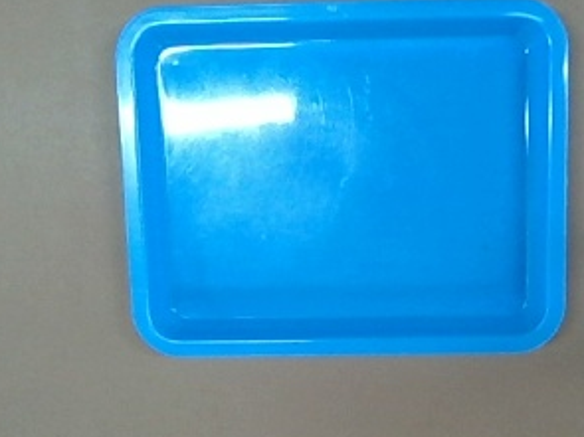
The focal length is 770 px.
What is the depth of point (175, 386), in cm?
63.2
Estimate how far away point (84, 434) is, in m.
0.64
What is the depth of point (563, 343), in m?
0.62
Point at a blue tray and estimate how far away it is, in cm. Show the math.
Location: (345, 171)
Edges: (124, 178), (566, 174)
Apparent size = sqrt((566 - 124)^2 + (178 - 174)^2) = 442 px
Actual size: about 33.4 cm
Distance from the camera = focal length * actual size / apparent size = 770 * 33.4 / 442 = 58.2 cm
